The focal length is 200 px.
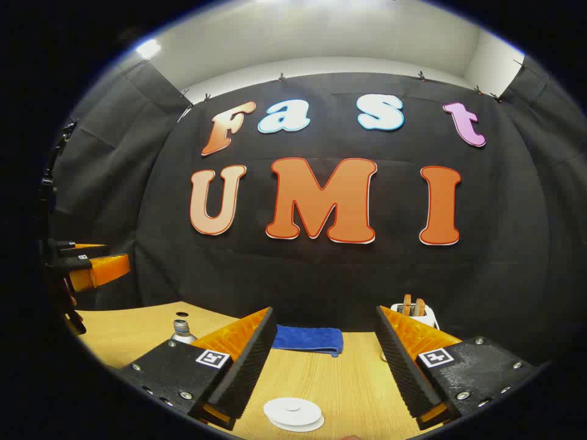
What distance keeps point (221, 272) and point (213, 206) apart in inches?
11.27

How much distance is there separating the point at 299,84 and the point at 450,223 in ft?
3.21

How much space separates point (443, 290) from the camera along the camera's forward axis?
446 millimetres

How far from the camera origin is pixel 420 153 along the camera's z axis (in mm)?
533

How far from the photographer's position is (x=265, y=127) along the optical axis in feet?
2.44

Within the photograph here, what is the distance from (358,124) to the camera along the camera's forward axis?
24.68 inches

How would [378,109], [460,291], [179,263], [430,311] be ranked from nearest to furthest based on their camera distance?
[430,311] < [460,291] < [378,109] < [179,263]

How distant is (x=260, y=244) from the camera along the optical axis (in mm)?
642

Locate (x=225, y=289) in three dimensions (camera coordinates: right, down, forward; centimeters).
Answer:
(-26.6, 29.5, 66.8)

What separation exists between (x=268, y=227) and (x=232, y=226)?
0.484 ft

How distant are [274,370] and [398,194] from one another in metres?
0.67

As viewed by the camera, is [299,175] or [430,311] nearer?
[430,311]

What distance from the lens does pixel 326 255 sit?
0.57 metres

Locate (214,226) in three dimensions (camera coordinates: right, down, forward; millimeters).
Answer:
(-305, 25, 704)

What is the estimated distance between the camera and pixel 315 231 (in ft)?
1.92

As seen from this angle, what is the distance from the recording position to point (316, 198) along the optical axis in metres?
0.60

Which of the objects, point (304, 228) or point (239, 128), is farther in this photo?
point (239, 128)

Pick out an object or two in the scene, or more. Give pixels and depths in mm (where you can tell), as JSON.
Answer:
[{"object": "blue cloth", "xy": [306, 339], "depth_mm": 504}, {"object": "white teacup lid", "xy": [293, 412]}]
